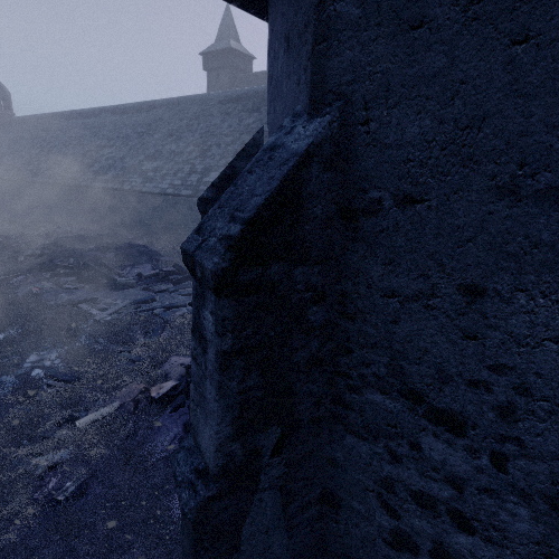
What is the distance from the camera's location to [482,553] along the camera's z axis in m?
2.92

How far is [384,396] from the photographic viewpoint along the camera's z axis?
9.79 feet

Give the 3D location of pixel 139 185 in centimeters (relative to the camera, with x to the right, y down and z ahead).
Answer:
(-834, -566, 2042)

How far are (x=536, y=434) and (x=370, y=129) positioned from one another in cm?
227

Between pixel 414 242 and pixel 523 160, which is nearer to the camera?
pixel 523 160

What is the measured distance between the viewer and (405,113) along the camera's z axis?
7.57 ft

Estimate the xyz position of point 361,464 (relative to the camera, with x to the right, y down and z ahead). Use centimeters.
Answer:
(70, 158, 329)

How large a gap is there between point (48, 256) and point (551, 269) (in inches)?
670

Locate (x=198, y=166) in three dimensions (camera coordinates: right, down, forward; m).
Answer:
(-4.53, -6.37, 19.22)

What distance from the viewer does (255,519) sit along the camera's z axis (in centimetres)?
319

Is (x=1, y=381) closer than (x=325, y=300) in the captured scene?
No

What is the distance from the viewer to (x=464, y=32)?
2024mm

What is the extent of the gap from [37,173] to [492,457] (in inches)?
1310

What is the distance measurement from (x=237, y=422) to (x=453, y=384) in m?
1.57

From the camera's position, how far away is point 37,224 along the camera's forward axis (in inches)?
874

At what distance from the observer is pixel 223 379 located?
100 inches

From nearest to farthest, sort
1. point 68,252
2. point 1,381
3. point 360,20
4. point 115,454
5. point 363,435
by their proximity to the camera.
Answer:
point 360,20 → point 363,435 → point 115,454 → point 1,381 → point 68,252

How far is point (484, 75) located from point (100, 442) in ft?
22.7

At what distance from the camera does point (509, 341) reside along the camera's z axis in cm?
239

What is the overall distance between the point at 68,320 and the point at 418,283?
10.2m

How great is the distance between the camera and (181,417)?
620cm

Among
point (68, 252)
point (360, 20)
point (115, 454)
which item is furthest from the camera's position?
point (68, 252)

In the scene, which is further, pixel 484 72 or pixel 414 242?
pixel 414 242
